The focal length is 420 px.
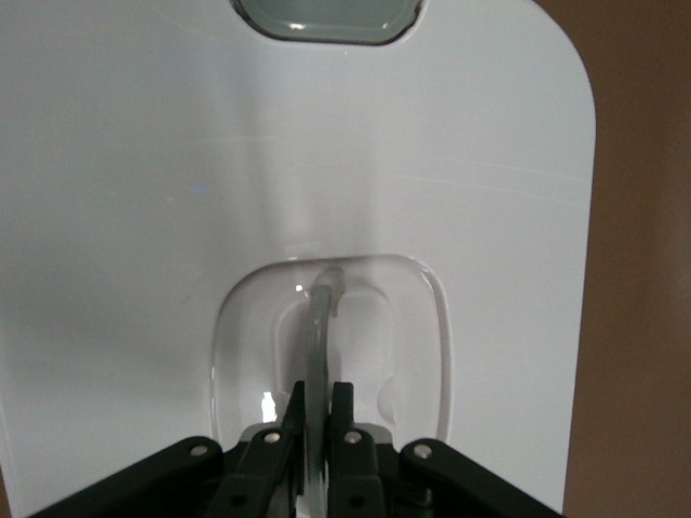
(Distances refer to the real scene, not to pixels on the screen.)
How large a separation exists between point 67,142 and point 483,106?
0.490 ft

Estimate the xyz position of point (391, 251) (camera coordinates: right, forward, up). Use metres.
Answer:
(0.017, 0.165, 0.005)

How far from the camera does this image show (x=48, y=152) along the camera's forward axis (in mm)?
148

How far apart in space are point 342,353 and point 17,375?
5.01 inches

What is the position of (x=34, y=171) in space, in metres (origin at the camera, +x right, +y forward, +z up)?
(-0.113, 0.149, 0.033)

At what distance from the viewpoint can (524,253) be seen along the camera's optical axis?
16.8cm

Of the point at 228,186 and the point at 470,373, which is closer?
the point at 228,186

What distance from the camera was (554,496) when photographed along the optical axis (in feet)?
0.800

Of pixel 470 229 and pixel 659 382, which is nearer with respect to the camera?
pixel 470 229

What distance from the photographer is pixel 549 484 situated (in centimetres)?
24.1

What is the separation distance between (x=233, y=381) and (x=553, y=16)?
1.146 ft

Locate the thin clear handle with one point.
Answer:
(316,346)

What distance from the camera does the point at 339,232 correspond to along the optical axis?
0.159 metres

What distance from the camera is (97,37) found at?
14.4 cm

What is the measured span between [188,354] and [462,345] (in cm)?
12.8

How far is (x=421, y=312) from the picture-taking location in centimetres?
18.1

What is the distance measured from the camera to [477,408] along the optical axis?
22.2 cm

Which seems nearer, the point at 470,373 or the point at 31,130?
the point at 31,130
